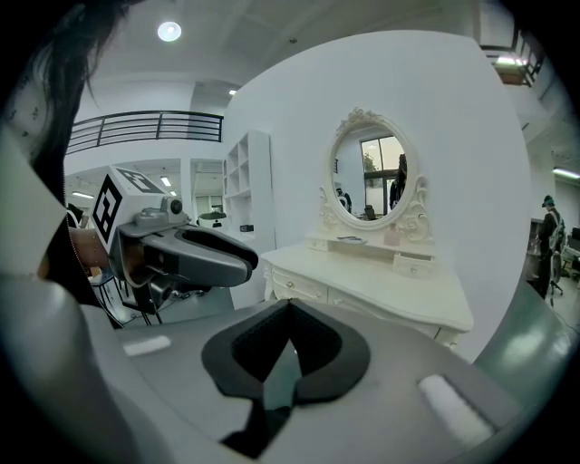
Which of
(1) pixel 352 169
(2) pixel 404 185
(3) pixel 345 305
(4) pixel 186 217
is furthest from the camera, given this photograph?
(1) pixel 352 169

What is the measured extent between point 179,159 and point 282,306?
3801 mm

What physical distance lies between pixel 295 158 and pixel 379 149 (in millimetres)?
691

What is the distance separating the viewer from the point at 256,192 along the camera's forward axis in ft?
4.390

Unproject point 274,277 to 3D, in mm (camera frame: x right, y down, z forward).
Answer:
(-90, 258, 733)

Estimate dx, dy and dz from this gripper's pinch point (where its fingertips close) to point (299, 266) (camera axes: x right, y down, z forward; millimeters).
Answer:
(50, 117, 532)

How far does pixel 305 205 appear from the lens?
111.1 centimetres

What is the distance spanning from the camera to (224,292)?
1.736 meters

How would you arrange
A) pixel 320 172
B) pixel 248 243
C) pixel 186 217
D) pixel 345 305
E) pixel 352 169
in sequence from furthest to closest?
pixel 248 243 → pixel 320 172 → pixel 352 169 → pixel 345 305 → pixel 186 217

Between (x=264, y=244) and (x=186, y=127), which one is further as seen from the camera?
(x=186, y=127)

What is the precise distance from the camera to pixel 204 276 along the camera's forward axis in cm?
9.9

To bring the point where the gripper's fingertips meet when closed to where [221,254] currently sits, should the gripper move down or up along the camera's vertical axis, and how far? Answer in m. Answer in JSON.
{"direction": "up", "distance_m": 0.033}

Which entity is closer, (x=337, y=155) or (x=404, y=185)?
(x=404, y=185)

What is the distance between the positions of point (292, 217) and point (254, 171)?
61.7 centimetres

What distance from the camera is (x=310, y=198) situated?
3.489ft

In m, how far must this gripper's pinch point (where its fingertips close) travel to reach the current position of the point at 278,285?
0.663

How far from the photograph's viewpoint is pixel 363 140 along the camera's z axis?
0.660 metres

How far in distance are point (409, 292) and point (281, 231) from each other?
120.9 centimetres

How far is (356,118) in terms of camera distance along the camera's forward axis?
1.993 feet

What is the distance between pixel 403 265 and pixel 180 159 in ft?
12.956

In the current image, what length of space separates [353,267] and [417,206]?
0.426m

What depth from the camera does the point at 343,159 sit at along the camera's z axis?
0.781 m

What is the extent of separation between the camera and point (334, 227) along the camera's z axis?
883 mm

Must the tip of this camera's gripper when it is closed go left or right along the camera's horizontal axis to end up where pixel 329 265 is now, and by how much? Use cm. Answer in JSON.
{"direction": "right", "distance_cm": 19.4}

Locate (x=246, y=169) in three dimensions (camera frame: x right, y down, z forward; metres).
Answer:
(-0.487, -0.688, 1.424)

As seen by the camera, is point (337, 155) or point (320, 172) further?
point (320, 172)

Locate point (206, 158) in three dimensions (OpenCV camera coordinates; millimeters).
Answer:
(-2022, -1757, 2760)
